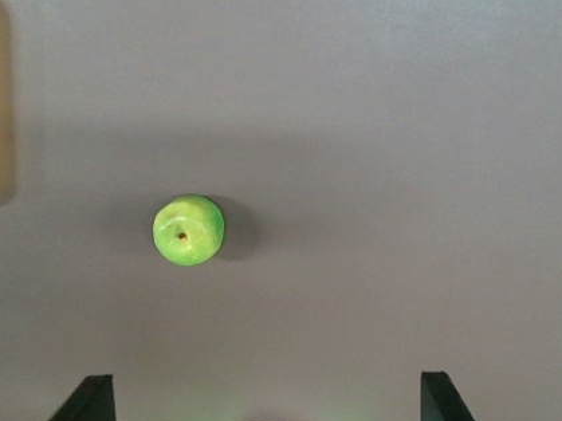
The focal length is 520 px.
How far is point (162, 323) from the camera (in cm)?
69.6
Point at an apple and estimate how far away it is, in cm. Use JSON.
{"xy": [189, 224], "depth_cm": 58.2}
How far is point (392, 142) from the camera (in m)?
0.605
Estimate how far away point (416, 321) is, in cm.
66.2
